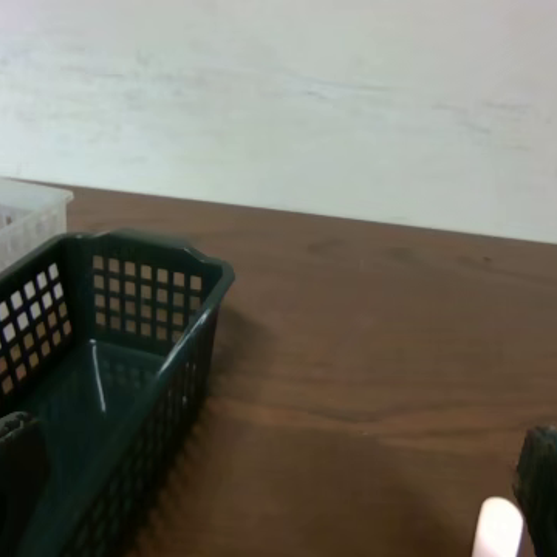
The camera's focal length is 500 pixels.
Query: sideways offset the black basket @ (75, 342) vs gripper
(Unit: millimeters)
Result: That's 149 millimeters left.
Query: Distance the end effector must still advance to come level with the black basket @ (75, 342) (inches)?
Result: That'd be 9.3 inches.
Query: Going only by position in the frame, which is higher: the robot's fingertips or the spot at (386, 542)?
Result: The robot's fingertips are higher in the frame.
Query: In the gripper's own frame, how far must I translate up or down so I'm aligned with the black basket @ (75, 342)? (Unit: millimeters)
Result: You'd move 124 millimeters down.
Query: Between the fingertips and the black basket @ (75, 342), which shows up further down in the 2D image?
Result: The fingertips are further down in the 2D image.
